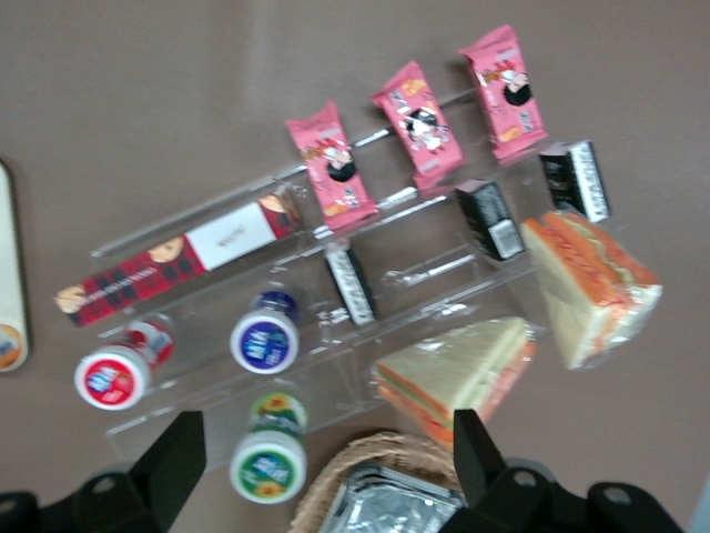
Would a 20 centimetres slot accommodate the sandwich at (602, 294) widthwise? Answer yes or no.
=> Yes.
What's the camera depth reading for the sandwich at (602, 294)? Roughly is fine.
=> 30 centimetres.
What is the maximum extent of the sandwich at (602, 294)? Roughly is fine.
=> 12 centimetres.
